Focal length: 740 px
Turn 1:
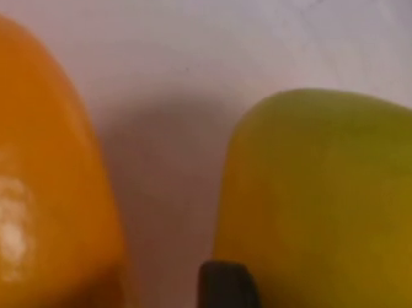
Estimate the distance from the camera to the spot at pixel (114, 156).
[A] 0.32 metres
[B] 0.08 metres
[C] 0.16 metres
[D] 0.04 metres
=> C
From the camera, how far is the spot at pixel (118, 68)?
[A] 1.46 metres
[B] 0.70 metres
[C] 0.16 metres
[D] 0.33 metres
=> C
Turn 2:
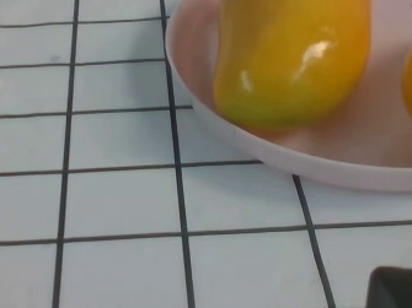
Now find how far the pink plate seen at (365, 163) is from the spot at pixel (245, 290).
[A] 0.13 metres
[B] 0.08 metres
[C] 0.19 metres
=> B
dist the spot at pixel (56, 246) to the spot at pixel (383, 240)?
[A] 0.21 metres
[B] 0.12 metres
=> B
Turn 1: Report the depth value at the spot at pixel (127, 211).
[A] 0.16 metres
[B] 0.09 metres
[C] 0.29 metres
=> A
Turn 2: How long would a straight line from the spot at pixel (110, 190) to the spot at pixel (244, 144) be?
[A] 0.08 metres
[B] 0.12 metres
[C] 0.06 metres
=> C
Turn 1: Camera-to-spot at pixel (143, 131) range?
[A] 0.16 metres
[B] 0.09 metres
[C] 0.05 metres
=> A
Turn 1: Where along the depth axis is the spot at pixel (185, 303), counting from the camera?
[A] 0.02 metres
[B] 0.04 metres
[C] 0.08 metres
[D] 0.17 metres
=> D
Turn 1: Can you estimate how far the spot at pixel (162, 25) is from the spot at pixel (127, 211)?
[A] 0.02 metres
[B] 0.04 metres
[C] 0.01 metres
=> B
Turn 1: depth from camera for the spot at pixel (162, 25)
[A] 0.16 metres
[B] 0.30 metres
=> A
